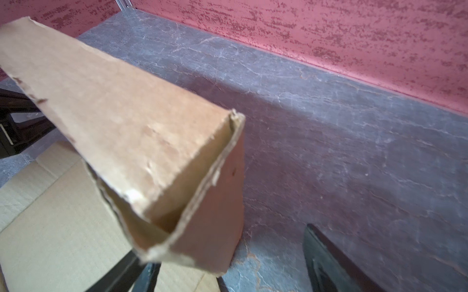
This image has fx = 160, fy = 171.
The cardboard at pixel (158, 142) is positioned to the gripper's left.
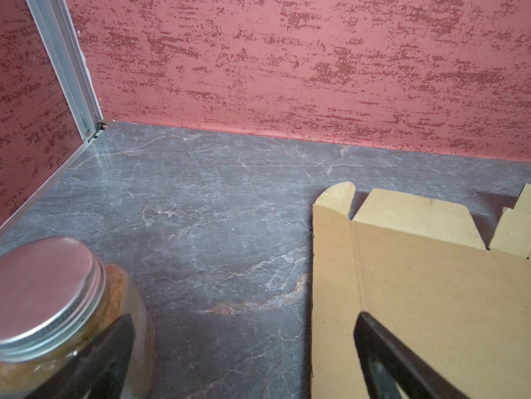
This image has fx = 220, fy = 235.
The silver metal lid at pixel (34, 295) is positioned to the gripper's left.
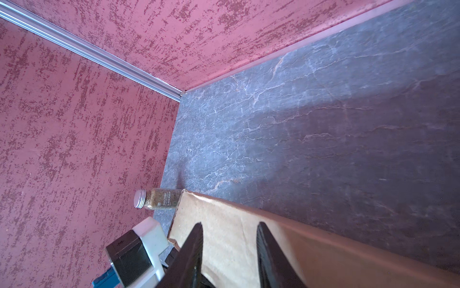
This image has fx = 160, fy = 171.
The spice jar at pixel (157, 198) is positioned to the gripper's left.
